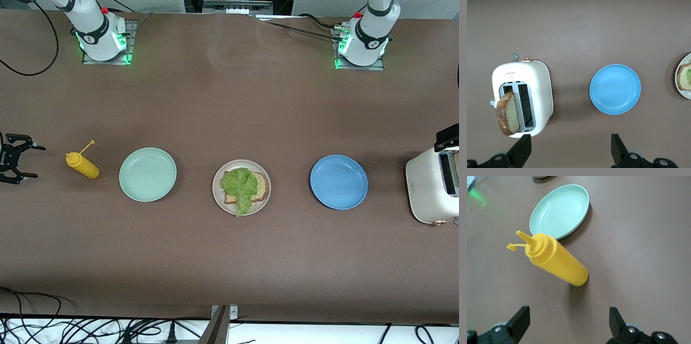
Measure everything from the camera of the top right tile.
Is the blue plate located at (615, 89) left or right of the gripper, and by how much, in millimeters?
Right 149 millimeters
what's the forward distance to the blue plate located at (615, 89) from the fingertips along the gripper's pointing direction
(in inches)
About 14.9 inches
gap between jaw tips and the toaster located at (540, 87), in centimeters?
About 25.6 centimeters
